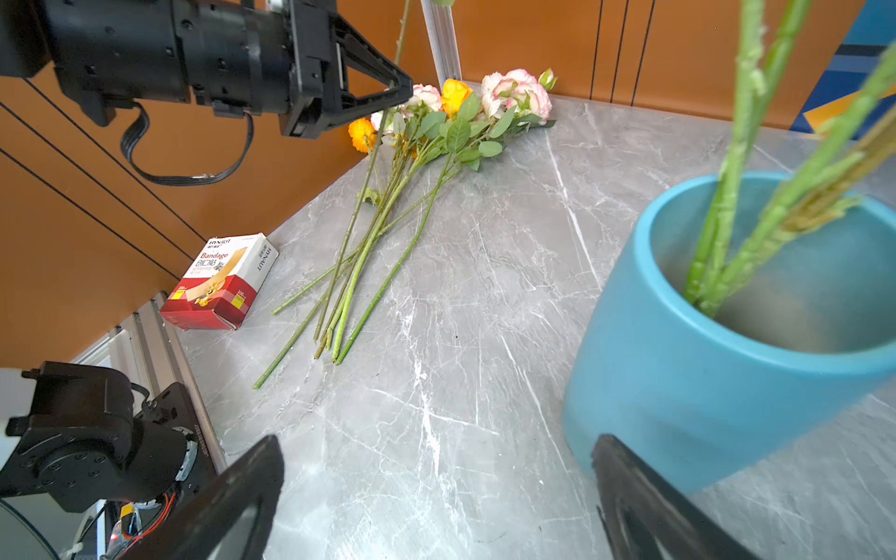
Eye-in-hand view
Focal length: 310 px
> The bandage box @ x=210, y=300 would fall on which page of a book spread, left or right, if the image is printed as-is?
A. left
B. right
A. left
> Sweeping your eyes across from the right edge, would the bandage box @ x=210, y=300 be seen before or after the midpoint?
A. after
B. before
A. after
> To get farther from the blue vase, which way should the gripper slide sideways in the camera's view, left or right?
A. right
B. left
B. left
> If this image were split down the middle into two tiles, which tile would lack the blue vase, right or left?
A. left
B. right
A. left
